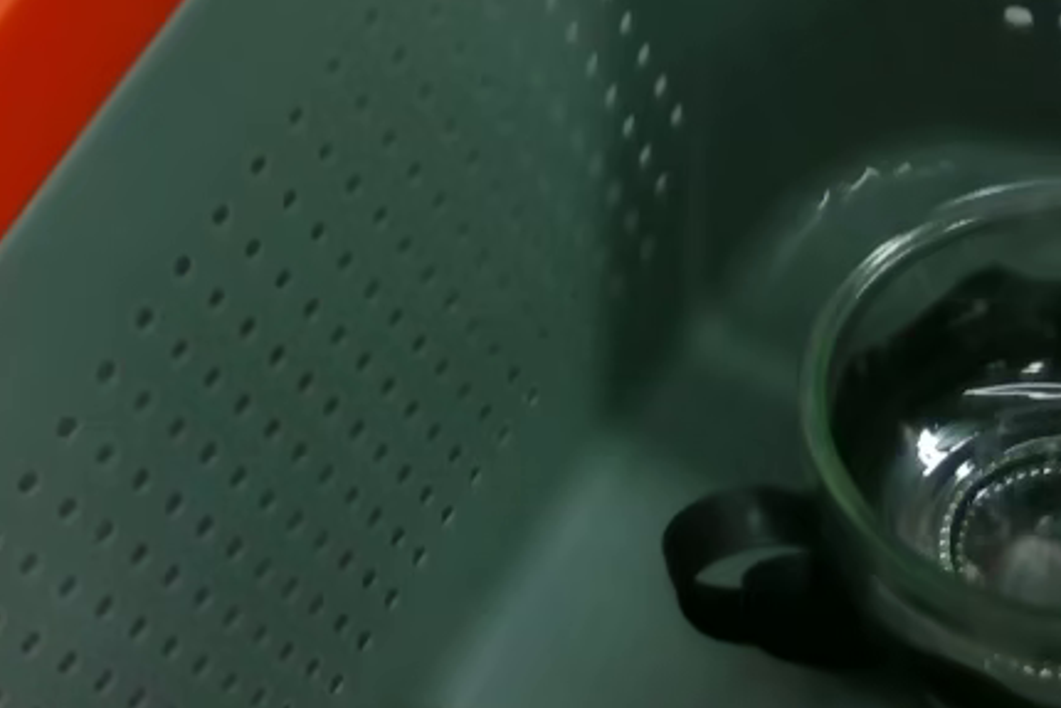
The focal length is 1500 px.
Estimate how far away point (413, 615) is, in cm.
31.4
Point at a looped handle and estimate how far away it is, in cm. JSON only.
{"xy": [793, 610], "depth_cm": 24.9}
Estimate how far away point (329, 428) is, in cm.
27.2
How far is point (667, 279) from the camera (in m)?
0.329
